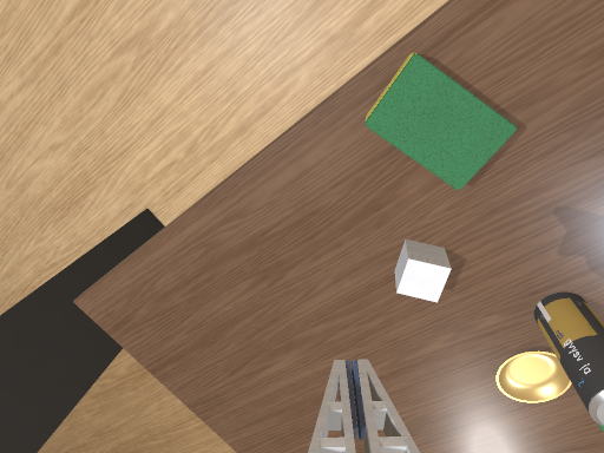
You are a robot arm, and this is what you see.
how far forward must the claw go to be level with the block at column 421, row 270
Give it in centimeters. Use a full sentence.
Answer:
Measured along the approach axis, the fingertips are short of the block at column 421, row 270 by 22.8 cm.
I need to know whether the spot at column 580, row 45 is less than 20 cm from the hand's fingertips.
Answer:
no
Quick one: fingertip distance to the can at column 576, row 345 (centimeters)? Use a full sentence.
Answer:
Distance from the claw tips to the can at column 576, row 345 is estimated at 35.0 cm.
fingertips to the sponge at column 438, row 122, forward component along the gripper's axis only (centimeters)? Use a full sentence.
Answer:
The remaining forward travel before the fingers are even with the sponge at column 438, row 122 is 25.8 cm.
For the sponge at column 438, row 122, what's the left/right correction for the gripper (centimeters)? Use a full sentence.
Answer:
The arm's lateral step to align the jaws with the sponge at column 438, row 122 is 10.3 cm to the right.
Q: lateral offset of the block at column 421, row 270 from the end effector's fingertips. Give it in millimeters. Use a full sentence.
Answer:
Taken left-right from the claw, the block at column 421, row 270 is located 106 mm to the right.
